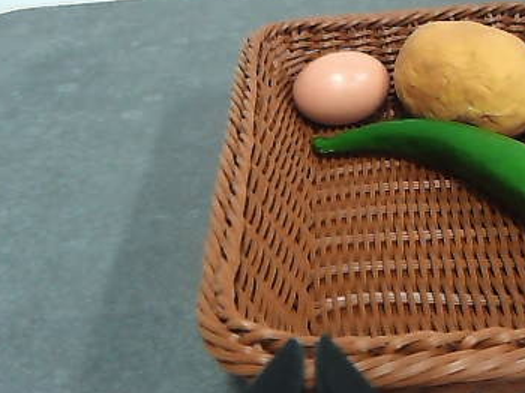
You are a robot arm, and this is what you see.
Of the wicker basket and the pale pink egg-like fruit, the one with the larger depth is the pale pink egg-like fruit.
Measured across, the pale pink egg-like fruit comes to 5.6 centimeters.
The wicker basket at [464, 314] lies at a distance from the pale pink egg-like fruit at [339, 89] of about 16.7 centimeters.
